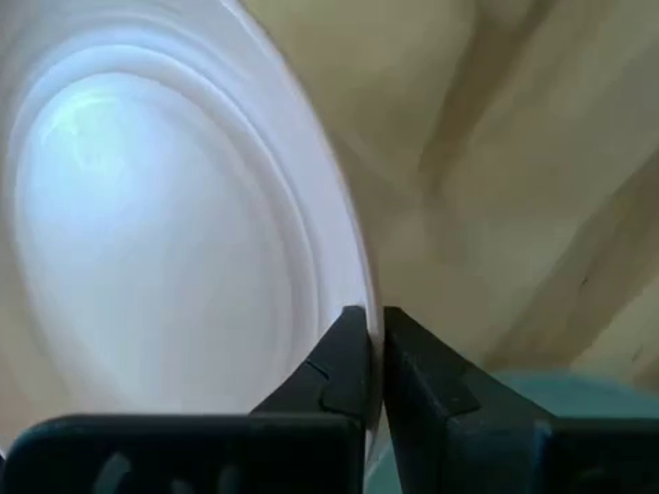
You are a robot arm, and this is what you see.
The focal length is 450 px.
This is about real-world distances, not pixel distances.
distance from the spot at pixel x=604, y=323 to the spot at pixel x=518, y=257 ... 5 cm
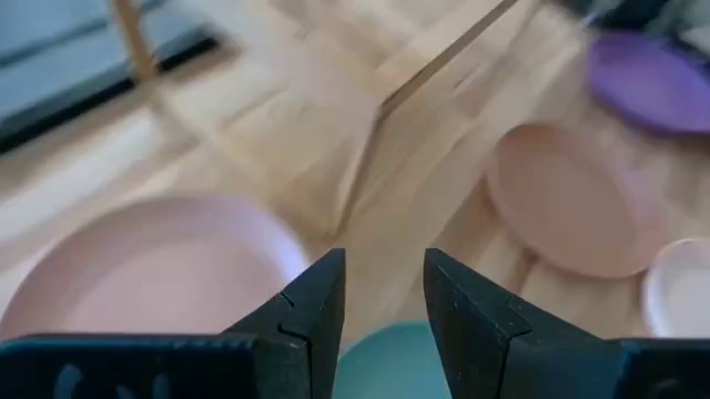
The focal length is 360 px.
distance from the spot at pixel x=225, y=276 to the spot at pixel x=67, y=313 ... 11 cm
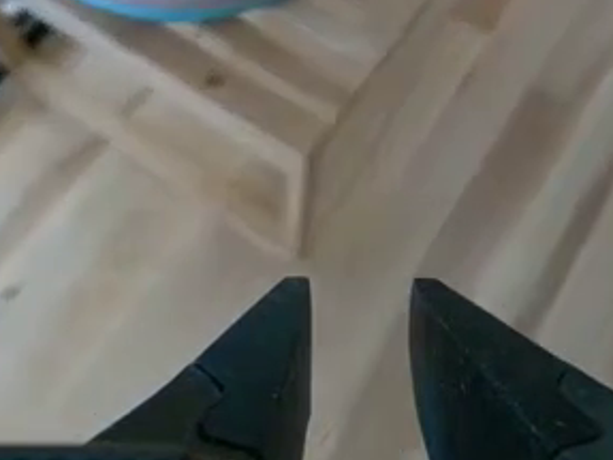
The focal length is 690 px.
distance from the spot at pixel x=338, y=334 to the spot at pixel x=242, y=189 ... 12 cm
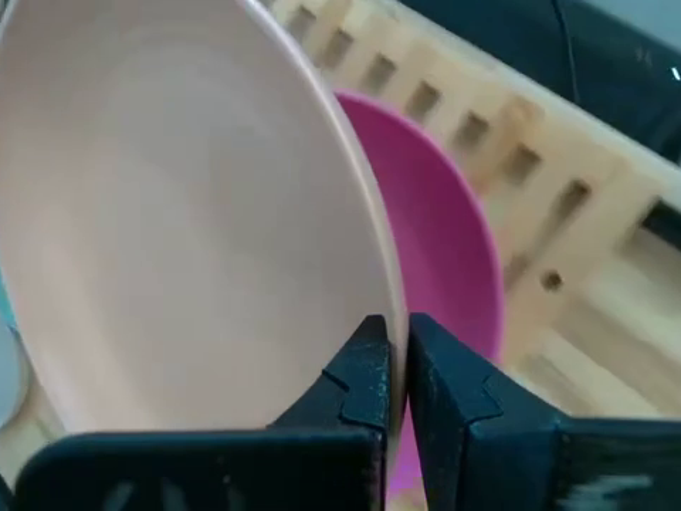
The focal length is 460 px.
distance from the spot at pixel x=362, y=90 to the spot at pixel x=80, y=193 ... 13 cm
